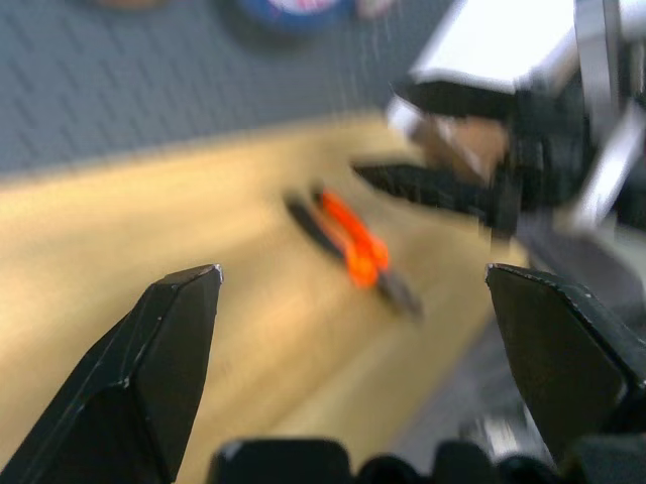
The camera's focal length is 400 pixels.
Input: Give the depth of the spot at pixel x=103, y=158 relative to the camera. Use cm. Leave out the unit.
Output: 28.0
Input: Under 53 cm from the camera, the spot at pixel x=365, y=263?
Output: yes
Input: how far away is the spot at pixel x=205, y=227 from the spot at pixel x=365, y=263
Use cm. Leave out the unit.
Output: 13.8
